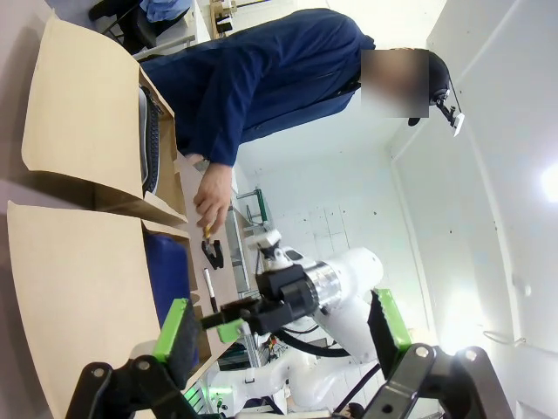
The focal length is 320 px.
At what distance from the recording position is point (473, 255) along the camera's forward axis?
2.215 meters

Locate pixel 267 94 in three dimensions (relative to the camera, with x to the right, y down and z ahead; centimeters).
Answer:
(-3.0, -30.9, 78.2)

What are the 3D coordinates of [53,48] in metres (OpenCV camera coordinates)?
(-0.253, -0.186, 0.256)

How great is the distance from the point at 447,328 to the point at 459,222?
3.595 feet

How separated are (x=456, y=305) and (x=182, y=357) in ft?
9.951

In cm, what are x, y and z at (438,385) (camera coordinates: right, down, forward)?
(5.4, 5.8, 8.7)

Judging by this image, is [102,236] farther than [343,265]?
No

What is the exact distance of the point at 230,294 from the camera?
1103 millimetres

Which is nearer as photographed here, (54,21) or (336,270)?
(54,21)

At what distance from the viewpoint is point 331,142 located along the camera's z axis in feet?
11.677

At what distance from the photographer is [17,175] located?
0.843 ft

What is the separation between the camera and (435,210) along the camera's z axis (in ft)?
9.213

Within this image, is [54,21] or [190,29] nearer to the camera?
[54,21]

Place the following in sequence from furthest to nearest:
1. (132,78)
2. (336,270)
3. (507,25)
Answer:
(507,25) → (336,270) → (132,78)

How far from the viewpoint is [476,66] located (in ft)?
5.859

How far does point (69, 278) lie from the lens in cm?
24.4

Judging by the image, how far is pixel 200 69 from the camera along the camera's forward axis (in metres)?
0.704

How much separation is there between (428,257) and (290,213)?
1640mm

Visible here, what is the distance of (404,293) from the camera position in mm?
3318

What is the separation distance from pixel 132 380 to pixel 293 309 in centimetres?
39.6

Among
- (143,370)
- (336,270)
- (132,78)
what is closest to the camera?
(143,370)

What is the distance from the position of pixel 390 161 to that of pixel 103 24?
336.9 cm

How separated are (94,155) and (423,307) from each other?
364.2 centimetres
